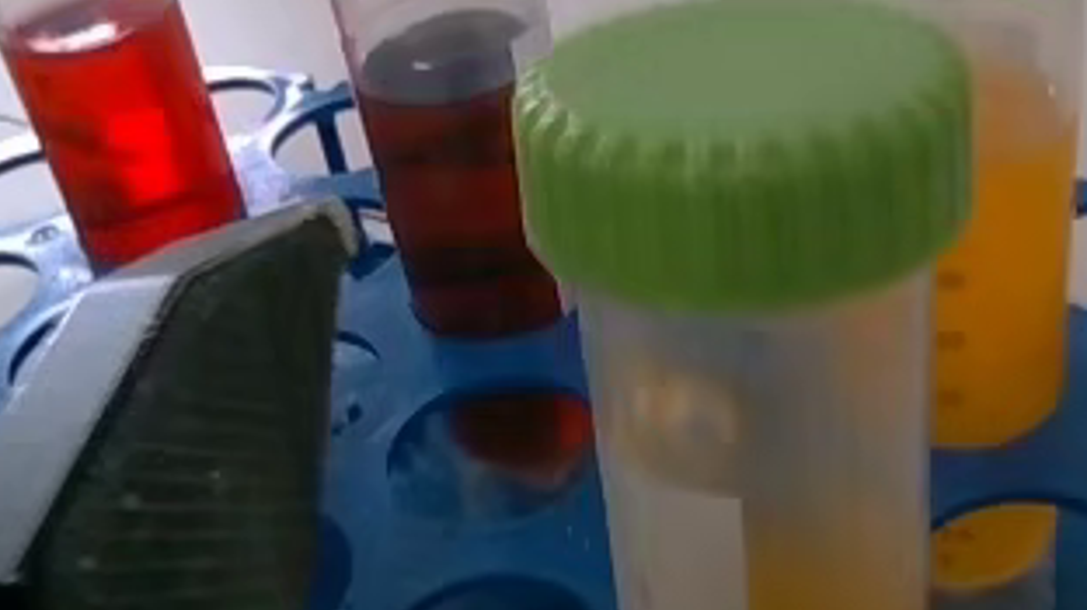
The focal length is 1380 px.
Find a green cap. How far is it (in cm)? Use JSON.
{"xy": [740, 155], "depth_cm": 9.1}
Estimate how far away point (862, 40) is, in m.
0.105
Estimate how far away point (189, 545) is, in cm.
7.3
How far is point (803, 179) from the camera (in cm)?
9.1
